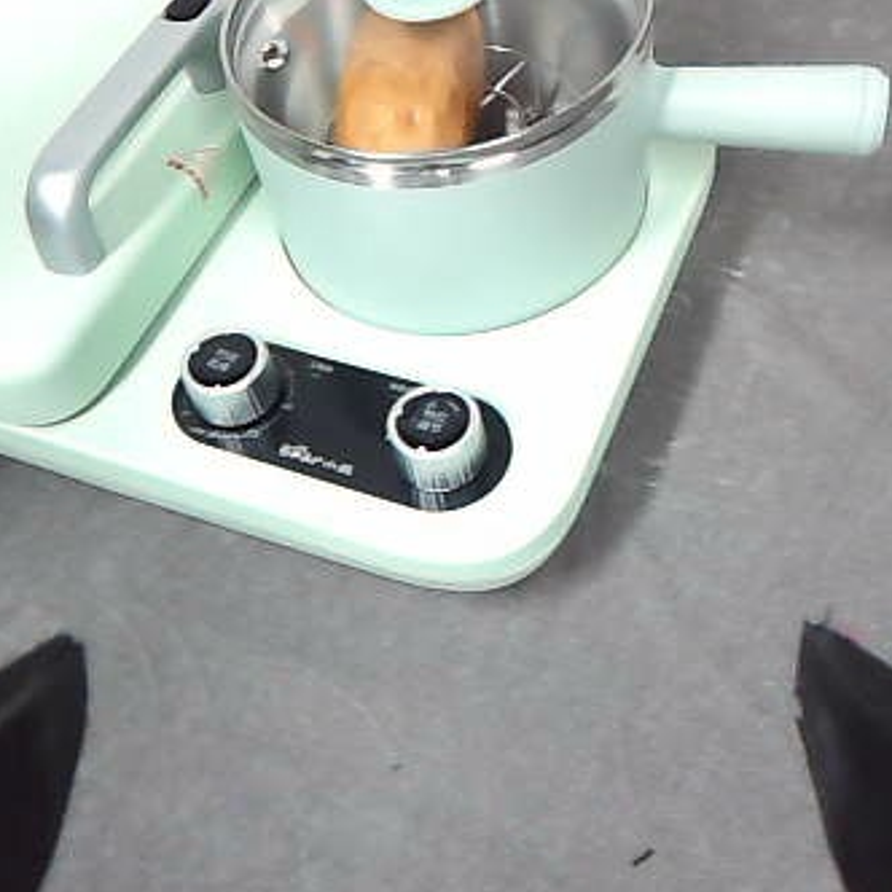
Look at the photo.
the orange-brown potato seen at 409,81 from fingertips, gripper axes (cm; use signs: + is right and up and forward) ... [-1.1, +1.5, +33.5]
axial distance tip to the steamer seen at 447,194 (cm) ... 29.4
